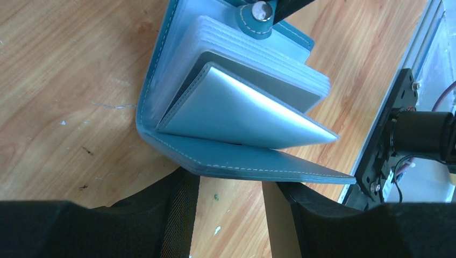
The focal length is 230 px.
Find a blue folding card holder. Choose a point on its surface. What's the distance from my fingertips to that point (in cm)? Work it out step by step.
Where the fingertips would meet: at (231, 160), depth ≈ 14.9 cm
Blue folding card holder: at (232, 91), depth ≈ 10.1 cm
Ahead = object depth − fingertip depth = 10.1 − 14.9 = -4.8 cm
Right of the fingertips ≈ 0.1 cm
Down from the fingertips ≈ -3.6 cm
Distance = √(ahead² + right² + down²) = √((-4.8)² + 0.1² + (-3.6)²) = 6.0 cm
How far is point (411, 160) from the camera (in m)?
0.380
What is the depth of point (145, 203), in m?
0.074
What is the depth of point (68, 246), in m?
0.035
